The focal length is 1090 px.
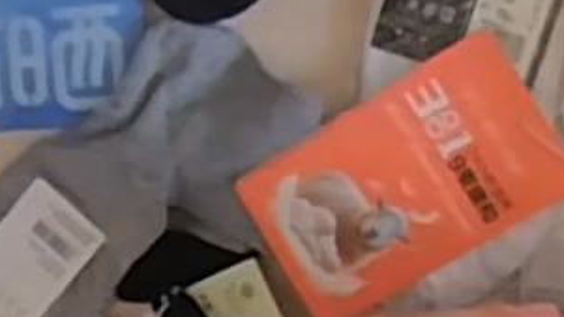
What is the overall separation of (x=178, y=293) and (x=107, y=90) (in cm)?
9.8

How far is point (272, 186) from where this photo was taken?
1.582ft

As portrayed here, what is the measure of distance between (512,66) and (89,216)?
19.8cm

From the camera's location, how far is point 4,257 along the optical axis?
19.83 inches

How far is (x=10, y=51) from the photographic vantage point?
0.494m

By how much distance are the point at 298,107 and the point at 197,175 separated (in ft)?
0.179

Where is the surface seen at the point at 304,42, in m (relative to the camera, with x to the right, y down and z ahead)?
(0.010, -0.052, 0.501)

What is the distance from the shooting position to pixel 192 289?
0.489 metres

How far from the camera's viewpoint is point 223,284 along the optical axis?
49.2 centimetres

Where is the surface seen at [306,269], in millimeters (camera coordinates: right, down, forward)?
(11, 49, 486)

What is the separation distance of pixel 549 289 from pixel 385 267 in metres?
0.071

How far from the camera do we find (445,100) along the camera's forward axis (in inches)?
18.92

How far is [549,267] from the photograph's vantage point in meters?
0.484

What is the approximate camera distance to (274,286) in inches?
19.48

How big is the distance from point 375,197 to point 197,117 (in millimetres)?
87

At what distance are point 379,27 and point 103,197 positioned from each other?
0.145m

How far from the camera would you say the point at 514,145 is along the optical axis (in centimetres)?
47.8

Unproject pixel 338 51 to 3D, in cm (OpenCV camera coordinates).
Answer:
(2.5, -4.7, 49.5)
